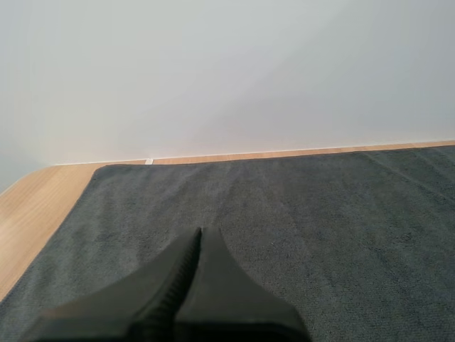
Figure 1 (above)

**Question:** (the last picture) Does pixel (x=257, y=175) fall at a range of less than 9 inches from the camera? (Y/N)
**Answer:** N

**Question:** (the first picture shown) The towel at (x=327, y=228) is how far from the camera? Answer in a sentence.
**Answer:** Its depth is about 12.3 inches.

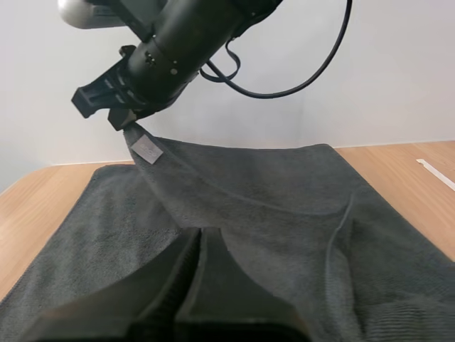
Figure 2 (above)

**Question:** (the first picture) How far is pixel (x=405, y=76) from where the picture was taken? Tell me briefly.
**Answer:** Approximately 17.0 inches.

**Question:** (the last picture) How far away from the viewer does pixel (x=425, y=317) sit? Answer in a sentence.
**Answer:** It's 8.6 inches away.

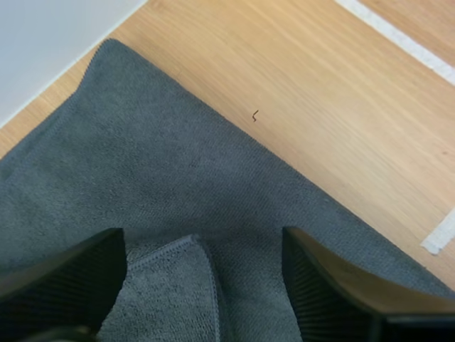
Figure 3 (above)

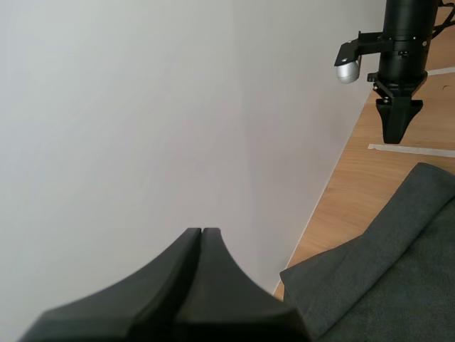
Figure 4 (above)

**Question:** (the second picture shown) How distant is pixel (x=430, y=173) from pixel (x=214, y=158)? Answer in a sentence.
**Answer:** That's roughly 12.7 inches.

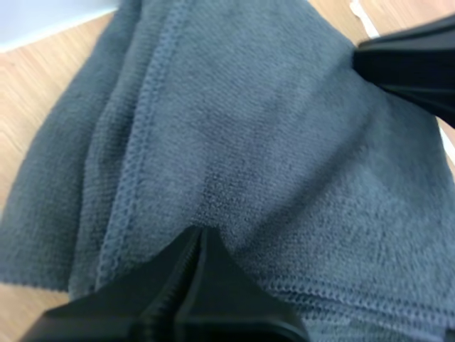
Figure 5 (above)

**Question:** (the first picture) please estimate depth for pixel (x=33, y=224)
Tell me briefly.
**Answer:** Looks like 14.1 inches.

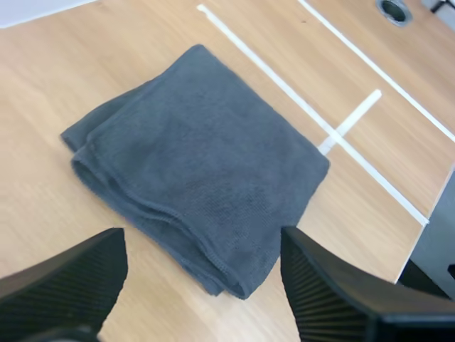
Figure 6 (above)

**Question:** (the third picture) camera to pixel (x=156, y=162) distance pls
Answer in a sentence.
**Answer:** It's about 8.3 inches away.

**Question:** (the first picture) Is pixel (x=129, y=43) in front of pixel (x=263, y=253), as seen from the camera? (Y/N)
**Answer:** N

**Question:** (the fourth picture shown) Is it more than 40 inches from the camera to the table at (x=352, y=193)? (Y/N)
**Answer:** N

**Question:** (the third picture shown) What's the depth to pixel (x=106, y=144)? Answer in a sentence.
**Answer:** Pixel (x=106, y=144) sits about 8.5 inches away.

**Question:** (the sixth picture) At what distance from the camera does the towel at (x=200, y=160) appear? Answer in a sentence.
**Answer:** I'd say 9.9 inches.

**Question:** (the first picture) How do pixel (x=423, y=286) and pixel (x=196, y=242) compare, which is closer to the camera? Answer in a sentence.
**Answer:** It looks like pixel (x=196, y=242) is nearer.

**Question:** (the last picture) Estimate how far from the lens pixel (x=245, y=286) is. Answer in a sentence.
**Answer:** It's about 8.6 inches away.

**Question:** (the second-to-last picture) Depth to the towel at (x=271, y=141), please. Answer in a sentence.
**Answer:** The camera is 5.9 inches from the towel at (x=271, y=141).

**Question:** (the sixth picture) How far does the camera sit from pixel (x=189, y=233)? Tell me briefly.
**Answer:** 8.7 inches or so.

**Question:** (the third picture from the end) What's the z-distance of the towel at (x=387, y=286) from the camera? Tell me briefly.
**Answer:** Somewhere near 16.4 inches.

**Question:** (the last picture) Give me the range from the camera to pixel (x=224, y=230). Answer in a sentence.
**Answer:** I'd say 9.1 inches.

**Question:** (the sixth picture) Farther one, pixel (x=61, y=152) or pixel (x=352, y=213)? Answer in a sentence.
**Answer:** Pixel (x=352, y=213) is farther.

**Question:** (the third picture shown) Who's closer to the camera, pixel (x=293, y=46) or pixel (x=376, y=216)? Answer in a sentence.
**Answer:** Pixel (x=376, y=216) is the nearer one.

